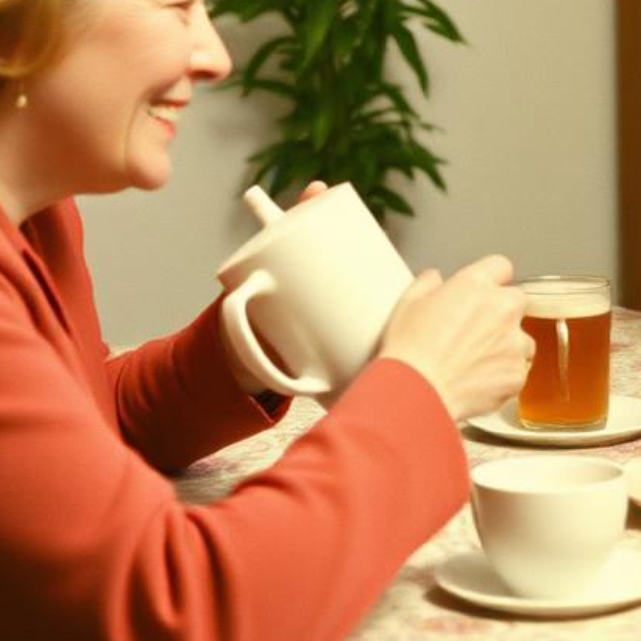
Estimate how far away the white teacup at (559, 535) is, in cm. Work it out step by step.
Edges: (470, 507), (628, 507)
True size ≈ 9.1 cm
Size in pixels = 628 - 470 = 158 px
Focal length ≈ 1900 px
Distance from the camera = focal length * true size / size in pixels = 1900 * 9.1 / 158 = 109.4 cm
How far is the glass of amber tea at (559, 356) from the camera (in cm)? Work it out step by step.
Edges: (566, 277), (561, 432)
True size ≈ 12.1 cm
Size in pixels = sqrt((566 - 561)^2 + (432 - 277)^2) = 155 px
Distance from the camera = focal length * true size / size in pixels = 1900 * 12.1 / 155 = 148.3 cm
